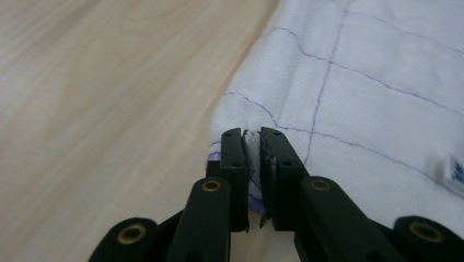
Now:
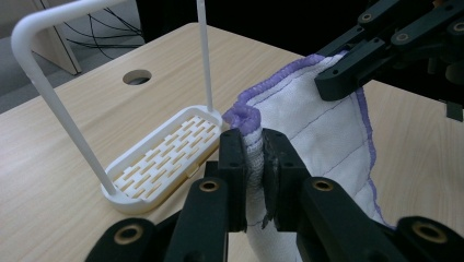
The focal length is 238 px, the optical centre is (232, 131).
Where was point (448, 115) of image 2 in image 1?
out of view
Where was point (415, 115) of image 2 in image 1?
out of view
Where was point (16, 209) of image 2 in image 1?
out of view
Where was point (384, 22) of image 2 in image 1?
out of view
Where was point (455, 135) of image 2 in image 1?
out of view
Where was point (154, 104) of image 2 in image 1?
out of view
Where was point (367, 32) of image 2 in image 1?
moved
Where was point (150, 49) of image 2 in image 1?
out of view
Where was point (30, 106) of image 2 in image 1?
out of view
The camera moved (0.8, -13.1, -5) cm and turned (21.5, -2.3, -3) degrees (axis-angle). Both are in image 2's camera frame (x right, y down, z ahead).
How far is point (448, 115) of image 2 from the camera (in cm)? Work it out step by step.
In image 1: out of view, so can't triangulate
Estimated depth ≈ 36.5 cm
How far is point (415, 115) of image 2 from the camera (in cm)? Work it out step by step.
In image 1: out of view, so can't triangulate
Estimated depth ≈ 36.5 cm
